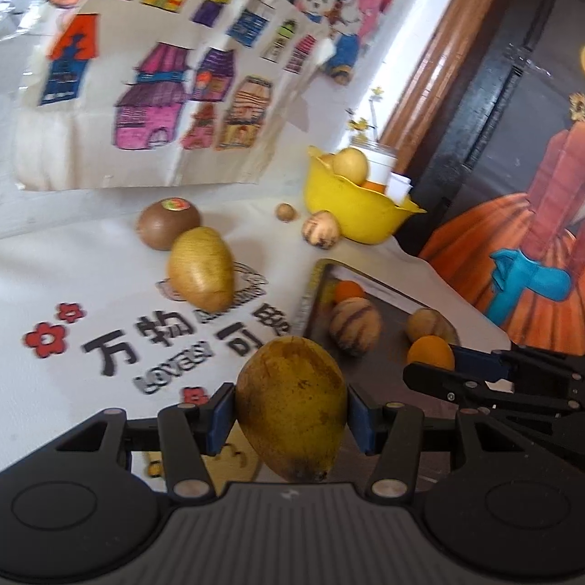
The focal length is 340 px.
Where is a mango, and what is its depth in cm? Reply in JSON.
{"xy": [292, 412], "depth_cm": 12.5}
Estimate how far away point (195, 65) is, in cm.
26.3
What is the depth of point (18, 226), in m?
0.226
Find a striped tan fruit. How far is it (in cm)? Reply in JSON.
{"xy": [354, 326], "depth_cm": 28.9}
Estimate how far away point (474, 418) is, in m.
0.086
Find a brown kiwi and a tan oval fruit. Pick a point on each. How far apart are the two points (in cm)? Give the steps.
Brown kiwi: at (168, 221), depth ~ 28.0 cm
Tan oval fruit: at (202, 269), depth ~ 24.1 cm
Gap across the image ~ 6.5 cm
Depth gap = 28.0 - 24.1 = 3.9 cm
Distance = sqrt(gap across the image**2 + depth gap**2) = sqrt(6.5**2 + 3.9**2) = 7.6 cm
